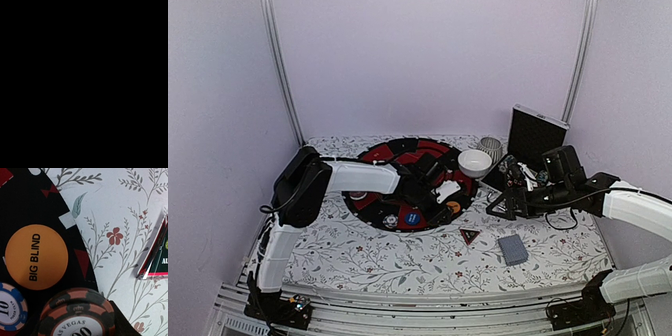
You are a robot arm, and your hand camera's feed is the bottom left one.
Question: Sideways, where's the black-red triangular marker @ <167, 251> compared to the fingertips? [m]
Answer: Right: 0.08 m

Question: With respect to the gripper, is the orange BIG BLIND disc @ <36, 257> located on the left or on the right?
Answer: Left

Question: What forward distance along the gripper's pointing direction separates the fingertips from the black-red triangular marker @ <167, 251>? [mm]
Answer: Roughly 26 mm

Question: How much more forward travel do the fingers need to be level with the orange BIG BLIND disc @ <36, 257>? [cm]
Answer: Roughly 2 cm

